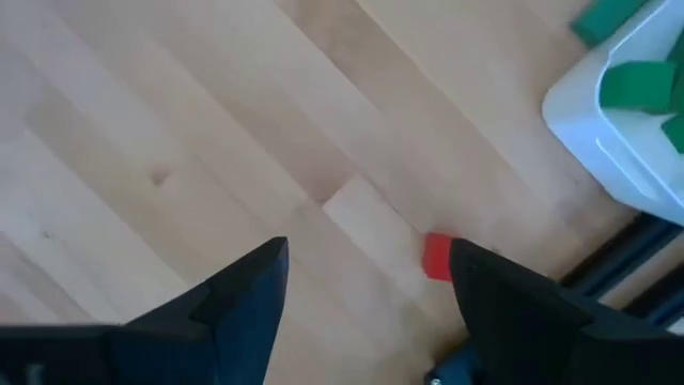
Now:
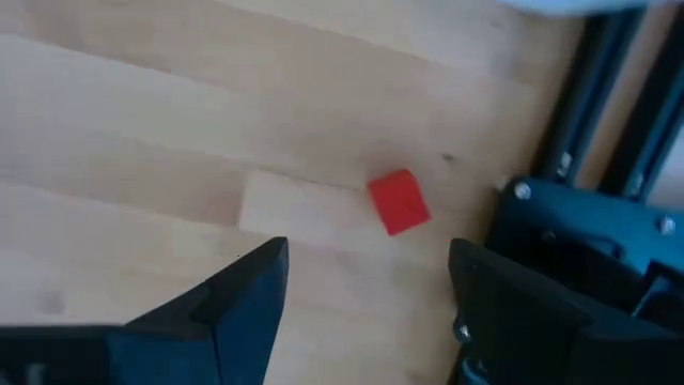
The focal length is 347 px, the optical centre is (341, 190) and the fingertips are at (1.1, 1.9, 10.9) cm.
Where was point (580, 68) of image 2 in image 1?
[618, 244]
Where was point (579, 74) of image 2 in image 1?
[615, 248]
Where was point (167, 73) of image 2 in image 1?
[347, 78]
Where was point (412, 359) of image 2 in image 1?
out of view
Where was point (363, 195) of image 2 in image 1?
[420, 238]
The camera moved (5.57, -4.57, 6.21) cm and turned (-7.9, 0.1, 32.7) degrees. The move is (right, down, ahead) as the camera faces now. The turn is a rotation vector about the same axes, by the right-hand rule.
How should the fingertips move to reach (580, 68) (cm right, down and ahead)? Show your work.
In image 1: (618, 244)
Lens distortion: small
Without the rotation = (618, 244) rotated by (7.9, -0.1, -32.7) degrees = (594, 38)
Parallax in y = 38 − 68 = -30 px
Pixels from centre = 38 − 190 = -152 px
Depth = (focal length × move down − pixels from centre × move ahead) / parallax = (347 × (-4.57) − (-152) × 6.21) / (-30) = (-1585.79 − (-943.92)) / (-30) = -641.87 / (-30) = 21.4 cm
Right of the camera ≈ 14.9 cm
Down from the camera ≈ -7.6 cm
From the fingertips = (right, down, depth) − fingertips = (14.9, -7.6, 21.4) − (1.1, 1.9, 10.9) = (13.8, -9.5, 10.5) cm
Is that point where the fingertips would close? no
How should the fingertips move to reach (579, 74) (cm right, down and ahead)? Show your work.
In image 1: (615, 248)
Lens distortion: small
Without the rotation = (615, 248) rotated by (7.9, -0.1, -32.7) degrees = (593, 43)
Parallax in y = 43 − 74 = -31 px
Pixels from centre = 43 − 190 = -147 px
Depth = (focal length × move down − pixels from centre × move ahead) / parallax = (347 × (-4.57) − (-147) × 6.21) / (-31) = (-1585.79 − (-912.87)) / (-31) = -672.92 / (-31) = 21.7 cm
Right of the camera ≈ 15.1 cm
Down from the camera ≈ -7.4 cm
From the fingertips = (right, down, depth) − fingertips = (15.1, -7.4, 21.7) − (1.1, 1.9, 10.9) = (14.0, -9.3, 10.8) cm
Is that point where the fingertips would close? no
